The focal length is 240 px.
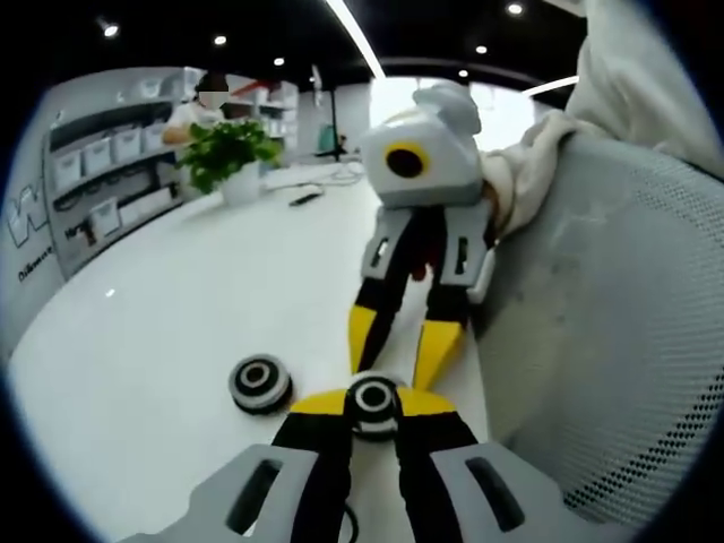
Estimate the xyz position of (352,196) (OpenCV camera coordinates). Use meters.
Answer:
(-0.045, -0.225, 0.637)

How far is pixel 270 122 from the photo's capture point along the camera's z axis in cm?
320.1

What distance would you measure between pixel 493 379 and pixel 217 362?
21.5cm

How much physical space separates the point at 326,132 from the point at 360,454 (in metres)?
2.158

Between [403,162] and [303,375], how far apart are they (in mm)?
156

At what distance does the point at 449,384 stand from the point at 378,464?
7.2cm

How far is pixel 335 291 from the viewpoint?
0.808ft

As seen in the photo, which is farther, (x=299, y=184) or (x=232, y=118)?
(x=232, y=118)

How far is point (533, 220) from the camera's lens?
175mm

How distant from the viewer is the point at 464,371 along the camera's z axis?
154mm

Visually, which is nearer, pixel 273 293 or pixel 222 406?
pixel 222 406

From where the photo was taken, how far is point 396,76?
384.2cm

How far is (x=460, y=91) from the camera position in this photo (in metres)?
0.111

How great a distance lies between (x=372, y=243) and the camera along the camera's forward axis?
0.590 ft

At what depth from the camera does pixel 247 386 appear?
12.5 centimetres

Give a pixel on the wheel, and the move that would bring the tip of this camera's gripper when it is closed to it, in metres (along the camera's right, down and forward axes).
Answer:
(373, 401), offset (-0.001, 0.010, 0.006)

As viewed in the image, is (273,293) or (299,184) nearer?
(273,293)

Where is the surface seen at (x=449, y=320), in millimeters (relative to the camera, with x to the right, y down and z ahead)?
(45, 24, 128)
